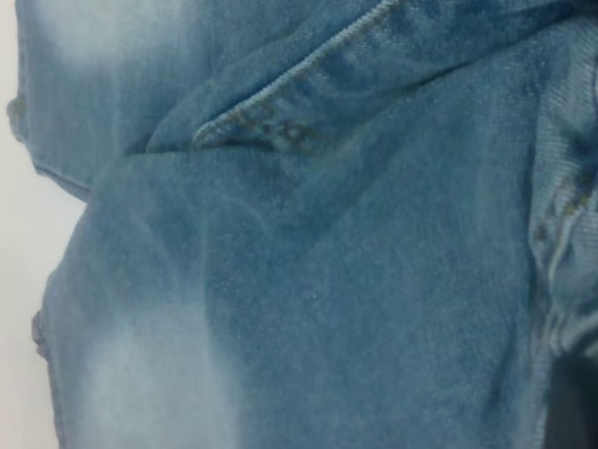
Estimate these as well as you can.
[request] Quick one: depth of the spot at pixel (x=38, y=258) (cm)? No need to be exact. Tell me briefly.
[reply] The spot at pixel (x=38, y=258) sits about 59 centimeters away.
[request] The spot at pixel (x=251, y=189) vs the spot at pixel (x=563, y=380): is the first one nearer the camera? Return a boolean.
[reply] False
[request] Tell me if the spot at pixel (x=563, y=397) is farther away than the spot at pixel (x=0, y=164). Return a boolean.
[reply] False
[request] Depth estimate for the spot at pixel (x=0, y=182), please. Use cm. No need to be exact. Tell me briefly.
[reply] 64 centimeters from the camera.
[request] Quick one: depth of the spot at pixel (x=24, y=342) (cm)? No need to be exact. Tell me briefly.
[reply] The depth is 63 centimeters.
